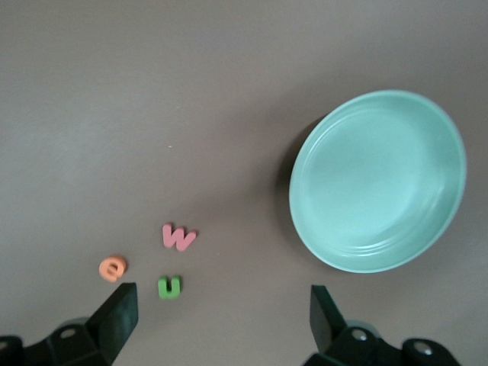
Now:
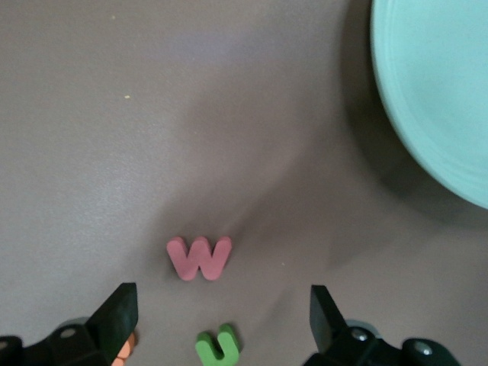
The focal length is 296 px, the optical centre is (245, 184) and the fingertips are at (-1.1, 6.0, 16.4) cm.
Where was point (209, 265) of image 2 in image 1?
[181, 243]
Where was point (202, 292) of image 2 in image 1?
[172, 255]
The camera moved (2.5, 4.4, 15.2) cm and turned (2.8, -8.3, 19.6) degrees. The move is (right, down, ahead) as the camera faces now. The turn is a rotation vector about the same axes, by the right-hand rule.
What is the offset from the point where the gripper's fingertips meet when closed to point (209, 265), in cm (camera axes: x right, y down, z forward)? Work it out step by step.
Same point in image 1: (181, 243)
Lens distortion: small
Corrected for the turn = (181, 243) rotated by (-2.8, 8.3, -19.6) degrees = (249, 268)
Shift in x = 249 - 209 = 40 px
Pixels from centre = 249 - 245 = 4 px
Depth = (focal length × move right - pixels from centre × move ahead) / shift = (296 × 2.5 - 4 × 15.2) / 40 = (740 - 60.8) / 40 = 679.2 / 40 = 17.0 cm
Right of the camera = (x - centre x) × depth / focal length = (209 - 245) × 17.0 / 296 = -2.1 cm
Down from the camera = (y - centre y) × depth / focal length = (265 - 184) × 17.0 / 296 = 4.7 cm
From the fingertips = (right, down, depth) - fingertips = (-2.1, 4.7, 17.0) - (-1.1, 6.0, 16.4) = (-1.0, -1.3, 0.6) cm
Between the fingers? maybe
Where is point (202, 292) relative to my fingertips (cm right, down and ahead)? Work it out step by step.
Same point in image 1: (172, 255)
Lens distortion: small
Corrected for the turn = (172, 255) rotated by (-2.8, 8.3, -19.6) degrees = (245, 282)
Shift in x = 245 - 202 = 43 px
Pixels from centre = 245 - 245 = 0 px
Depth = (focal length × move right - pixels from centre × move ahead) / shift = (296 × 2.5 - 0 × 15.2) / 43 = (740 - 0) / 43 = 740 / 43 = 17.2 cm
Right of the camera = (x - centre x) × depth / focal length = (202 - 245) × 17.2 / 296 = -2.5 cm
Down from the camera = (y - centre y) × depth / focal length = (292 - 184) × 17.2 / 296 = 6.3 cm
From the fingertips = (right, down, depth) - fingertips = (-2.5, 6.3, 17.2) - (-1.1, 6.0, 16.4) = (-1.4, 0.3, 0.8) cm
Between the fingers? maybe
